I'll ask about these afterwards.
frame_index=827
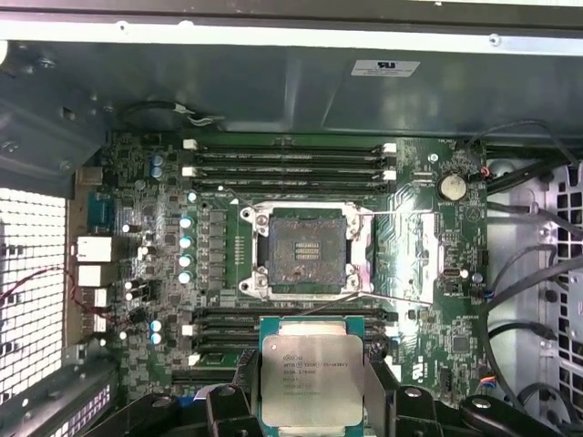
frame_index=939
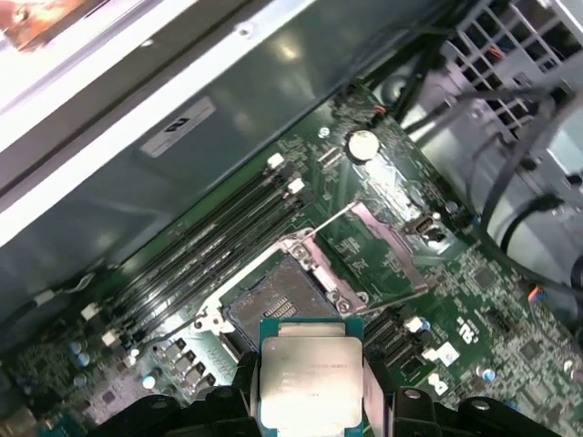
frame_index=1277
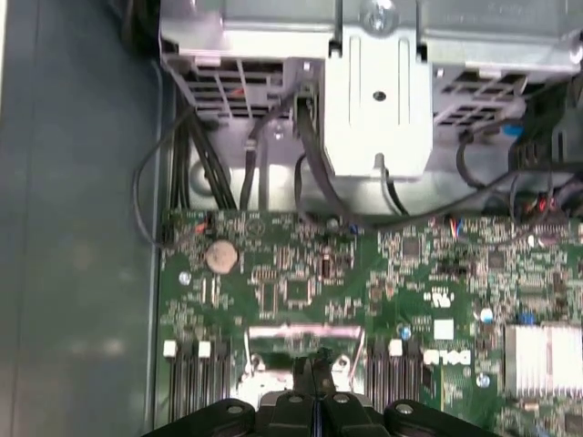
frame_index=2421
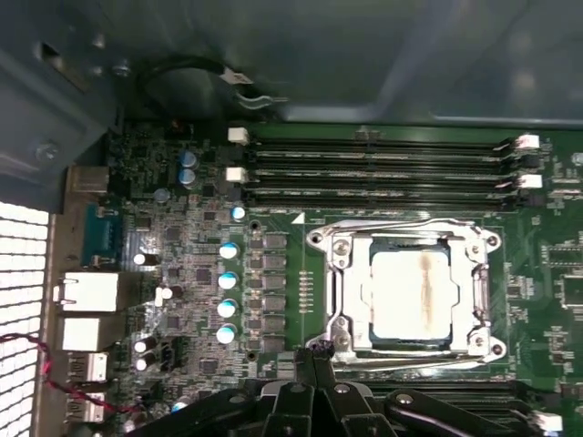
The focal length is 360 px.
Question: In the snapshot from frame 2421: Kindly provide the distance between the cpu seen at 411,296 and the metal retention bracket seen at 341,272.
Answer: Going straight from the cpu seen at 411,296 to the metal retention bracket seen at 341,272 covers 3.7 cm.

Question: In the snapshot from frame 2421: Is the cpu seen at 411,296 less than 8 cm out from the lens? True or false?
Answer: false

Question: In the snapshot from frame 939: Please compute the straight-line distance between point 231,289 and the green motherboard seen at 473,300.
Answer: The vector from point 231,289 to the green motherboard seen at 473,300 has a length of 16.5 cm.

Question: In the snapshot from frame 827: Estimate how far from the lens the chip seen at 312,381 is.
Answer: Looking through the camera, the chip seen at 312,381 is about 15.1 cm away.

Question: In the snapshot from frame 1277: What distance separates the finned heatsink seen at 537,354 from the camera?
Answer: From where the picture was taken, the finned heatsink seen at 537,354 is about 23.0 cm away.

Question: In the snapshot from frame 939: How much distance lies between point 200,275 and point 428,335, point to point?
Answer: The direct distance between point 200,275 and point 428,335 works out to 15.2 cm.

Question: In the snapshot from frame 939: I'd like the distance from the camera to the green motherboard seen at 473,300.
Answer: The green motherboard seen at 473,300 lies at roughly 24.6 cm from the camera.

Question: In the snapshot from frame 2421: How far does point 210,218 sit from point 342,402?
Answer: Point 210,218 lies at a distance from point 342,402 of about 12.0 cm.

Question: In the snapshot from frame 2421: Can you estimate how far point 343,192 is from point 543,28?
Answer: The estimated distance from point 343,192 to point 543,28 is 10.5 cm.

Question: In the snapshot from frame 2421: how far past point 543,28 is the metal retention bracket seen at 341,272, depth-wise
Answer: Measured from the camera, the metal retention bracket seen at 341,272 sits behind point 543,28 by 6.5 cm.

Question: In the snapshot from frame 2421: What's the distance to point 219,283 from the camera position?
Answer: The depth of point 219,283 is 18.0 cm.

